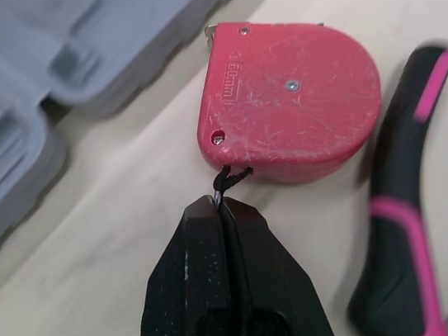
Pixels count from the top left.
teleop here, will the rounded red tape measure at pixel (290, 104) fit between the pads at 3.1 inches open?
[a] Yes
[b] No
[a]
Between the pink-and-black-handled pliers at pixel (398, 244) and the rounded red tape measure at pixel (290, 104), what's the distance?
[a] 12.9 inches
[b] 3.8 inches
[c] 2.0 inches
[d] 7.0 inches
[c]
